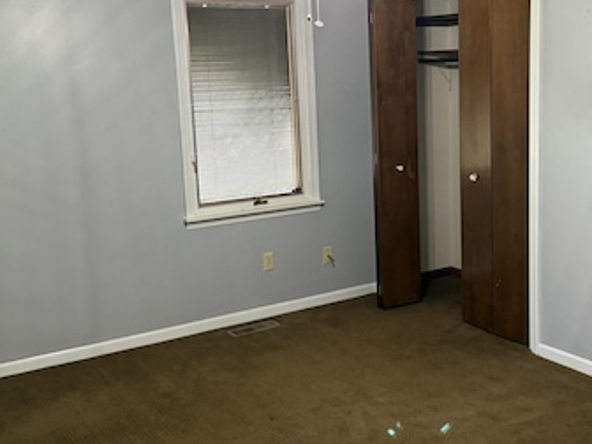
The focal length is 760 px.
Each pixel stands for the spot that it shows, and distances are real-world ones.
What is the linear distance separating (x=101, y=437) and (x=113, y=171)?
60.8 inches

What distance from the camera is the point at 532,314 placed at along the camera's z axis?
4.13 metres

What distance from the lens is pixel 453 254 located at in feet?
18.9

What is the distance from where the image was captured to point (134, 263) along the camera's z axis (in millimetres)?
4553

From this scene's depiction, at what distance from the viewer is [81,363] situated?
14.6ft

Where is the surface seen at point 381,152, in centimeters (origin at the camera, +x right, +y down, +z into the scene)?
(55, -45, 483)

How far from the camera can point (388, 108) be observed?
478 cm

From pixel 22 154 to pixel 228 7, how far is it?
149 cm

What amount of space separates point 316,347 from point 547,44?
2.10m

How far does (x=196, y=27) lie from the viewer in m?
4.61

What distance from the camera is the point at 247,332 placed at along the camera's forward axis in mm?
4742

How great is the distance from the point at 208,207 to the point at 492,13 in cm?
205

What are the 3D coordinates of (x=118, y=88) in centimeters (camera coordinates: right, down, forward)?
(-99, -75, 437)

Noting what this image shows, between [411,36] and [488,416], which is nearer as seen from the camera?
[488,416]

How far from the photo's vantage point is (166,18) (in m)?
4.42

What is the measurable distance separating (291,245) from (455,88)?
1.69 meters

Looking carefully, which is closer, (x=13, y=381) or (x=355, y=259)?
(x=13, y=381)

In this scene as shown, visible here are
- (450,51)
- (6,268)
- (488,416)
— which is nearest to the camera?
(488,416)

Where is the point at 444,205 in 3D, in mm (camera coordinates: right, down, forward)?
(1127, -127, 5673)

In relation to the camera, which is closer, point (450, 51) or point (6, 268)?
point (6, 268)

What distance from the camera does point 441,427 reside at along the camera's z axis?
3366 mm

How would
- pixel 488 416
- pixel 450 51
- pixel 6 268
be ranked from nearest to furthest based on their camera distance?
pixel 488 416, pixel 6 268, pixel 450 51

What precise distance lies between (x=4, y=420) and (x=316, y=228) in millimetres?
2175
